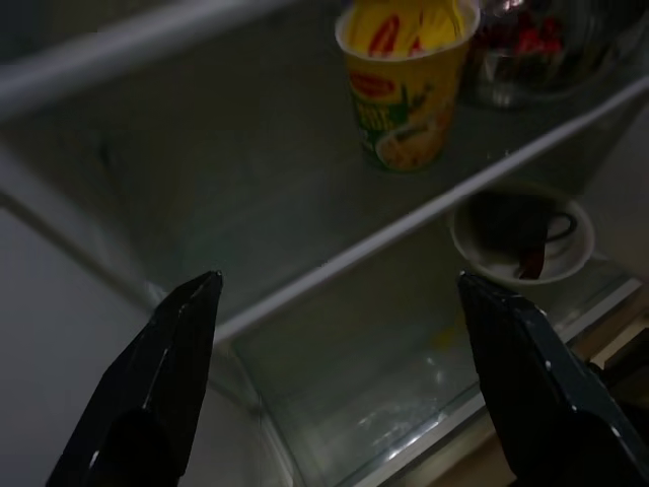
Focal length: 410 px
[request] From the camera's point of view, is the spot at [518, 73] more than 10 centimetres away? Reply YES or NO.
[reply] YES
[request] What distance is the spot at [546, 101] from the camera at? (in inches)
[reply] 12 inches
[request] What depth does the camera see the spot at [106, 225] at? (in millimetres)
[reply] 246 millimetres
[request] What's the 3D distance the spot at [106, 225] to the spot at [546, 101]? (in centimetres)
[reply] 32 centimetres
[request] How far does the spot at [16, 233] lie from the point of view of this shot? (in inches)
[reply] 6 inches
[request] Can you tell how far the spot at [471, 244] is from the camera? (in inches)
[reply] 19 inches
